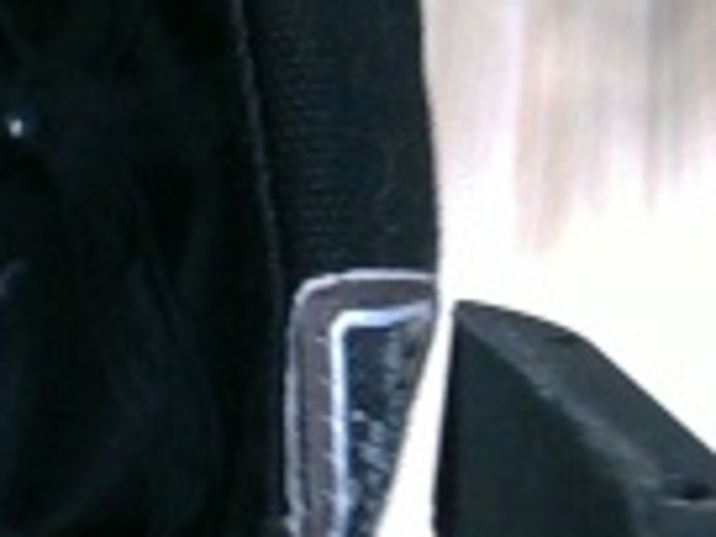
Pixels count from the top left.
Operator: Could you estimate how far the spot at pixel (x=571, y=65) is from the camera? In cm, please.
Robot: Approx. 21.8 centimeters
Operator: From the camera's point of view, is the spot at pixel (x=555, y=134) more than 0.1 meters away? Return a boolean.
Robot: True
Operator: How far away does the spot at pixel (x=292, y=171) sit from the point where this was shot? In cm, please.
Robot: Approx. 8.1 centimeters
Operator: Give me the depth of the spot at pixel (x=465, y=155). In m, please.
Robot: Approx. 0.207 meters
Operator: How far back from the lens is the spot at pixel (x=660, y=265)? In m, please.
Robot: Approx. 0.204 meters
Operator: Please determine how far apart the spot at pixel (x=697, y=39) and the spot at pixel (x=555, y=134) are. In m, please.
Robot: Approx. 0.034 meters
